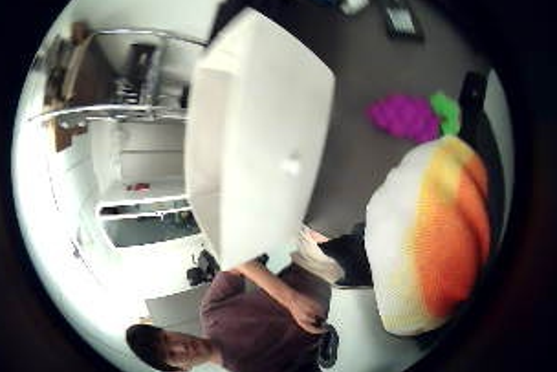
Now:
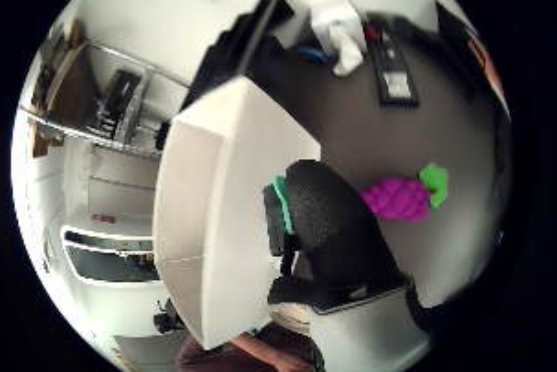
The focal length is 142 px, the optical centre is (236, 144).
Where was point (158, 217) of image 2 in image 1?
[190, 157]
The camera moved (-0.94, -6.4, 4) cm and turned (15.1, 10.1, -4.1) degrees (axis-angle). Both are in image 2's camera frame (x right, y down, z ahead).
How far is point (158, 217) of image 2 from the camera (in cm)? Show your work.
Match in image 1: (190, 157)
Lens distortion: too large to triangulate
Depth ≈ 29.3 cm
